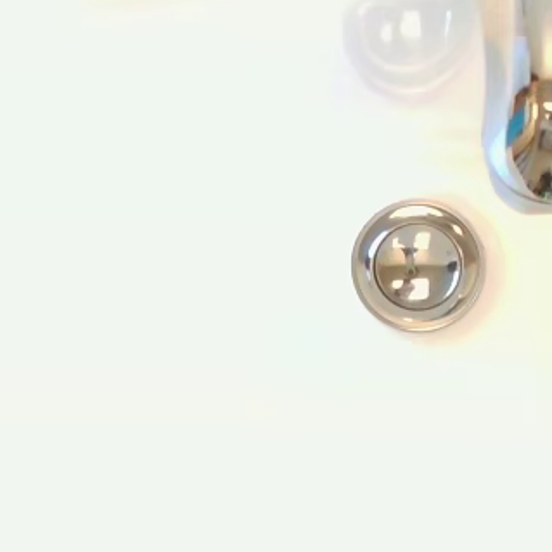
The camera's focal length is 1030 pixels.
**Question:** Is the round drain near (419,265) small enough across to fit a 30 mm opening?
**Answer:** No

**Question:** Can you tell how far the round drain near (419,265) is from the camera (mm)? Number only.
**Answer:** 452

